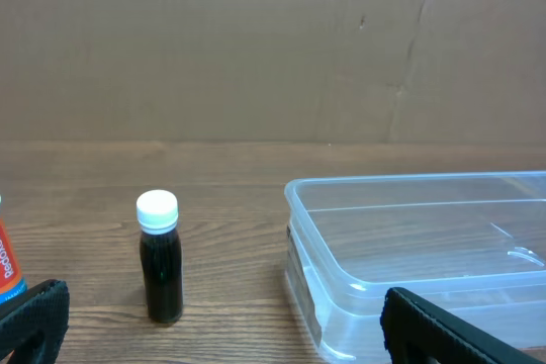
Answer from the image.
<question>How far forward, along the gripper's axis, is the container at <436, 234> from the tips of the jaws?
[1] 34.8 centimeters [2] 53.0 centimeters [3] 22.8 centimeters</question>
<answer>3</answer>
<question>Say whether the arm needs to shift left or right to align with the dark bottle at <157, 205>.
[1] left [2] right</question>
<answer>1</answer>
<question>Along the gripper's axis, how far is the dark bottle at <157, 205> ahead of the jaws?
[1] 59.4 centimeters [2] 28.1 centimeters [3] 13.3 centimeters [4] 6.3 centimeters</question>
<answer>3</answer>
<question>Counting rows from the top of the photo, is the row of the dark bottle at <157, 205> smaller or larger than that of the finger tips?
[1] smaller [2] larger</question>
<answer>1</answer>
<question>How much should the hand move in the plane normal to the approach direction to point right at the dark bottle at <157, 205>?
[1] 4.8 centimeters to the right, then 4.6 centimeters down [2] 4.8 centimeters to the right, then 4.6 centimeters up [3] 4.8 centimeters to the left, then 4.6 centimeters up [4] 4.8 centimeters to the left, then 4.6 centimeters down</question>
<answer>4</answer>
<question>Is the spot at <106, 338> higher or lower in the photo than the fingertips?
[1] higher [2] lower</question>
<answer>2</answer>
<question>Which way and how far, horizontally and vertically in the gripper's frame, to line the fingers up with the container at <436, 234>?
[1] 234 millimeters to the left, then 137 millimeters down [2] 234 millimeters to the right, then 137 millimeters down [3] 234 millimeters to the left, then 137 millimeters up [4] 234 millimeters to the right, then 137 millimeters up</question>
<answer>2</answer>
